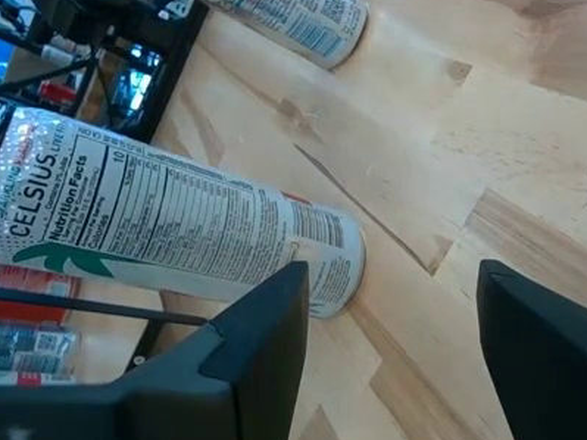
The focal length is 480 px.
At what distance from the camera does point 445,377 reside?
184 mm

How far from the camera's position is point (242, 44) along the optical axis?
1.651 feet

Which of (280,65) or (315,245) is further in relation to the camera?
(280,65)

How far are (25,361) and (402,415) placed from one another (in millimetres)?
417

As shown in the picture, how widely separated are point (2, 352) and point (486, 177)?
0.476 meters

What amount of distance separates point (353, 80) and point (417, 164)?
0.095m

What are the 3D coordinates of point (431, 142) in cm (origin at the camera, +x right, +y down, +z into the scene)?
(6.7, -3.7, 22.3)

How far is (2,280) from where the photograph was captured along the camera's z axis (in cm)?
55.5

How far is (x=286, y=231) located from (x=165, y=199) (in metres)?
0.053

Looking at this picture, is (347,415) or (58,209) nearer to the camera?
(58,209)

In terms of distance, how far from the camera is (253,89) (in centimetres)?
43.8

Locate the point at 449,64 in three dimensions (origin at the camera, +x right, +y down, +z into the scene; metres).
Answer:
(0.077, -0.077, 0.226)

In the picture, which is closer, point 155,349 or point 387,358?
point 387,358

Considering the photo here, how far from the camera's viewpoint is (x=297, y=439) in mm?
250

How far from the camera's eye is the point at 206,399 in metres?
0.056

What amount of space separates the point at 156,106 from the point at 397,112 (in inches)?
20.20

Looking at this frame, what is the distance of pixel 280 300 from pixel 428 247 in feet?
0.452

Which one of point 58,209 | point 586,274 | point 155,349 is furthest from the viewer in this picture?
point 155,349

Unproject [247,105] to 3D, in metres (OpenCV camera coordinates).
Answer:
(-0.040, -0.103, 0.438)

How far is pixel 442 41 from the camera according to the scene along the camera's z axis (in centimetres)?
23.5

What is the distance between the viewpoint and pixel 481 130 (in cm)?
19.8

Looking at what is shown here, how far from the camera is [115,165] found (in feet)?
0.585

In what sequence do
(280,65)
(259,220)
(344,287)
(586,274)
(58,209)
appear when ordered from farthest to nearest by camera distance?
(280,65) → (344,287) → (259,220) → (58,209) → (586,274)
